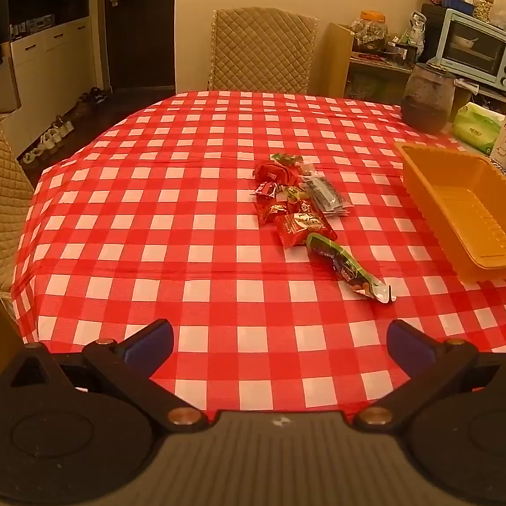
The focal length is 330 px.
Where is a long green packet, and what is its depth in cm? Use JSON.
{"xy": [343, 267], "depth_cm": 34.2}
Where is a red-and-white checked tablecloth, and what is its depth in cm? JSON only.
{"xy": [183, 210], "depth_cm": 41.9}
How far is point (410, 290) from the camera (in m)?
0.35
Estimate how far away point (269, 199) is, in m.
0.44
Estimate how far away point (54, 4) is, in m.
1.66
